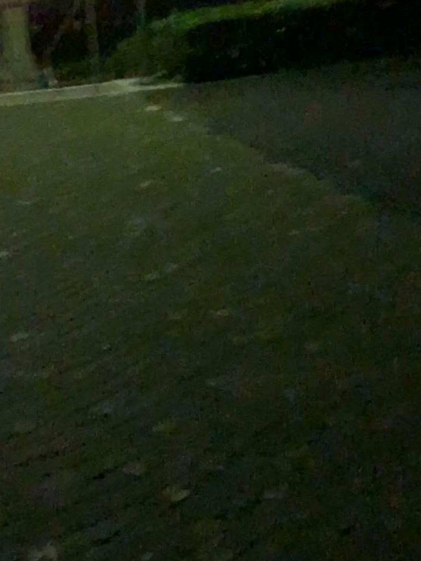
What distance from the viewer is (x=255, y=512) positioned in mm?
3093

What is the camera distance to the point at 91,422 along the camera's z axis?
12.0 ft

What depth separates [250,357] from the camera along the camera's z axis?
4141 mm

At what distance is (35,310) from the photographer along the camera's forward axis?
4.70 meters

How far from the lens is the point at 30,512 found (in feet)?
10.2

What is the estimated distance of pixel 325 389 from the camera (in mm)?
3844

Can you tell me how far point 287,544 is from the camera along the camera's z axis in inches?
115

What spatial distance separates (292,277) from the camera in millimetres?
4997
